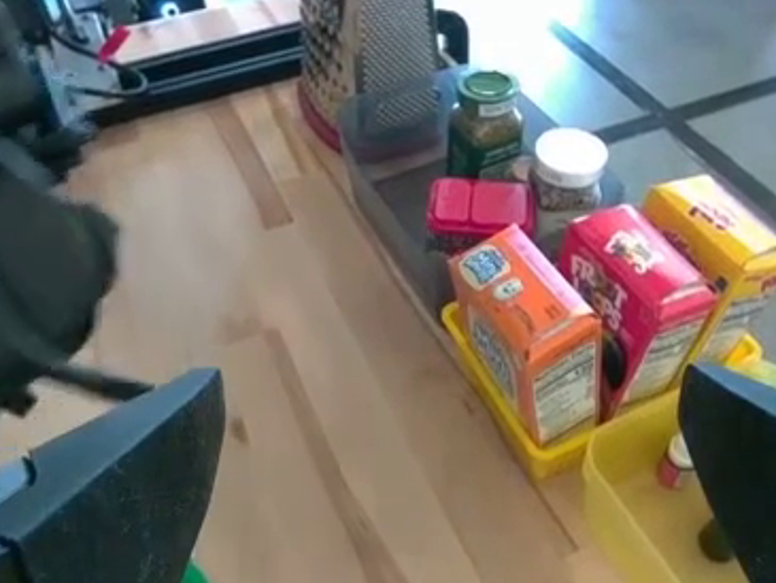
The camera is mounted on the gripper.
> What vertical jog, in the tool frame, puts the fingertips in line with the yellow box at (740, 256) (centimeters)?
down: 5.0
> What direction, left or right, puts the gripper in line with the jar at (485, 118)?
right
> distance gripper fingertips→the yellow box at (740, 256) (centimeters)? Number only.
27.8
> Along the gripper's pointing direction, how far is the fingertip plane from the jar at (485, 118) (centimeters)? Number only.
39.0
